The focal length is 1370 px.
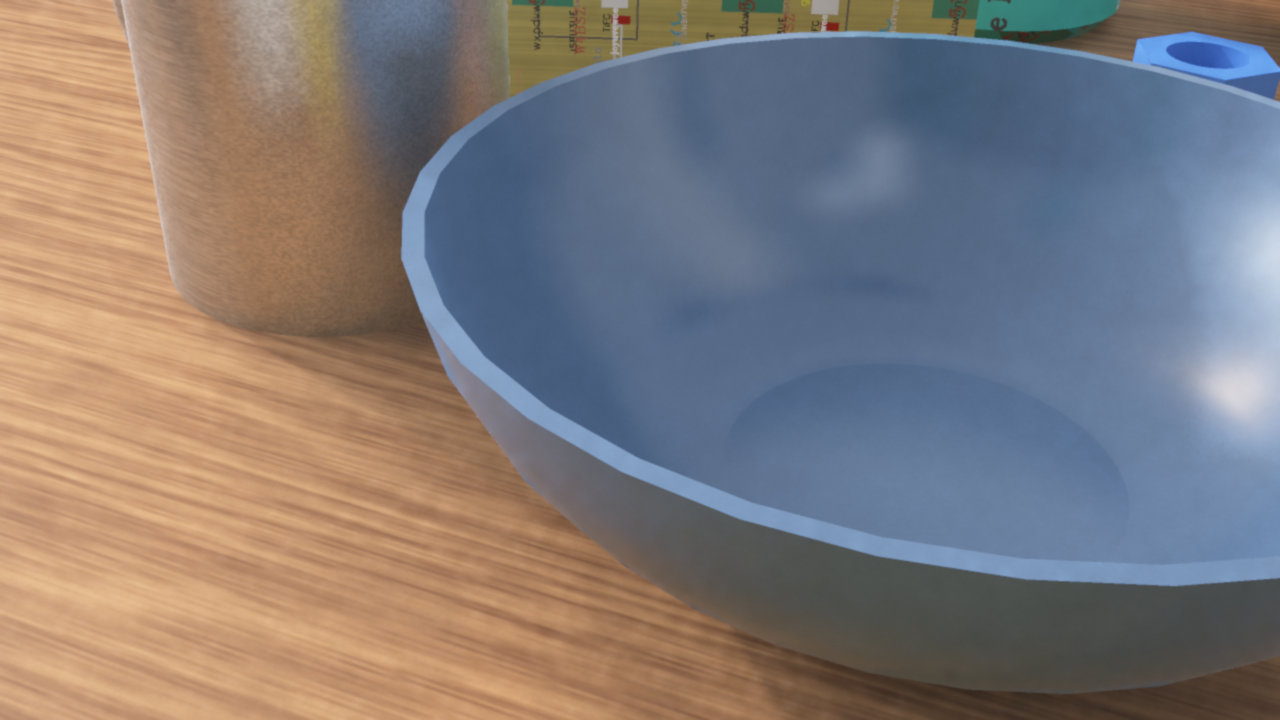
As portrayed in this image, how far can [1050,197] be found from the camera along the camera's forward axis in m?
0.257

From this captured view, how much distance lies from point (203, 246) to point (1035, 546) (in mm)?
156

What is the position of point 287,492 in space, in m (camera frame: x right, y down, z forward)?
(-0.056, 0.021, 0.217)

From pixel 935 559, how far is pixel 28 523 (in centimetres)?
14.5

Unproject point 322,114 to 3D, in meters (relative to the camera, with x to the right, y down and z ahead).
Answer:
(-0.054, -0.042, 0.235)

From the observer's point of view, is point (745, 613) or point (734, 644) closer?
point (745, 613)

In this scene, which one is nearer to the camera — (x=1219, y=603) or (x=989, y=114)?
(x=1219, y=603)

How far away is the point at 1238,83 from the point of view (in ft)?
1.119

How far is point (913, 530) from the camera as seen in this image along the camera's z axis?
206mm

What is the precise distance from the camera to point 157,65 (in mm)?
239

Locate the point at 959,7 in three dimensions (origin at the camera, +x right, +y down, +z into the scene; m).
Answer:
(0.077, -0.085, 0.329)

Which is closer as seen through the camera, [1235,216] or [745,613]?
[745,613]

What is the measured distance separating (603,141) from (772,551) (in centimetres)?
12.3

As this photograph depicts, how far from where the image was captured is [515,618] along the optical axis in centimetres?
19.4

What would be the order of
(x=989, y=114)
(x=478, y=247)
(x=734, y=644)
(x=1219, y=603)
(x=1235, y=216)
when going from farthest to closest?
(x=989, y=114) > (x=1235, y=216) > (x=478, y=247) > (x=734, y=644) > (x=1219, y=603)

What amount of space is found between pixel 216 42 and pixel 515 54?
0.118 m

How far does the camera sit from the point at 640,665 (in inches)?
7.34

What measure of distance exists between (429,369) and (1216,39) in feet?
0.789

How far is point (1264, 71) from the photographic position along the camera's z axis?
1.131 ft

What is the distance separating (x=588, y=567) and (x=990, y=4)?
0.260m

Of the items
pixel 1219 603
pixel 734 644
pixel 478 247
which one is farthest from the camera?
pixel 478 247

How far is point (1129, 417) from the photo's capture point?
0.232 metres

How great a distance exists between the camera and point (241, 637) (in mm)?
189
